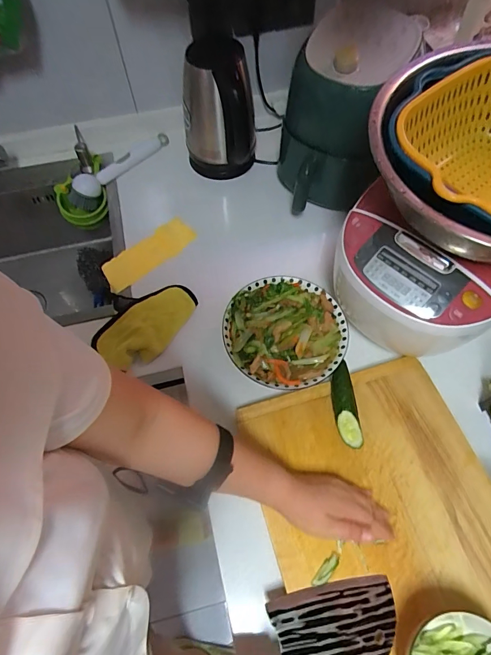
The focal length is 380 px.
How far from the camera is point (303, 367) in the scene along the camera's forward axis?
58.5 centimetres

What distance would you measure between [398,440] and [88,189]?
0.79m

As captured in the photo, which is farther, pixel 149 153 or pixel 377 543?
pixel 149 153

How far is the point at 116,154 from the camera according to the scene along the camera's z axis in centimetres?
91.8

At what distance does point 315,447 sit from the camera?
1.832ft

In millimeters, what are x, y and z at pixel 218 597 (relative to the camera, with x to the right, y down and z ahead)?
(-83, 814, 1153)

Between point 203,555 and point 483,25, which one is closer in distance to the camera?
point 483,25

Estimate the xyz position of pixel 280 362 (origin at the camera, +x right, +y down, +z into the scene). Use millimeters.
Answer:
(53, 53, 577)

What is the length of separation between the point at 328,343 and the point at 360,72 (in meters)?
0.43

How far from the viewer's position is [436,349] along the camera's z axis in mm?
568

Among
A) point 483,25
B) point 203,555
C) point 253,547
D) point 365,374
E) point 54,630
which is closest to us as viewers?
point 54,630

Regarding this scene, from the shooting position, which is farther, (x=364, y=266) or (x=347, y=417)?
(x=347, y=417)

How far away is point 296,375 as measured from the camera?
0.58 meters

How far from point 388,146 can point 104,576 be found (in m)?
0.53

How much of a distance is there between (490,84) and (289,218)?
1.318 feet

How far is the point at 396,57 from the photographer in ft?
1.97

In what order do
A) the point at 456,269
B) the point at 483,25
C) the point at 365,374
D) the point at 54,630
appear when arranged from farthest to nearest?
the point at 483,25
the point at 365,374
the point at 456,269
the point at 54,630

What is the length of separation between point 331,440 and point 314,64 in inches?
23.33

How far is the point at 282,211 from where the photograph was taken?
0.82 m

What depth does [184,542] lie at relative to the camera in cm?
117.9

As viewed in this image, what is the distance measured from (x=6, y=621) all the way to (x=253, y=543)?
35.2cm

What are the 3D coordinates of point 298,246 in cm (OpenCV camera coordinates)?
(11.3, -17.2, 81.8)

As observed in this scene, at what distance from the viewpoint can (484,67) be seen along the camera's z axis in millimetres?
463
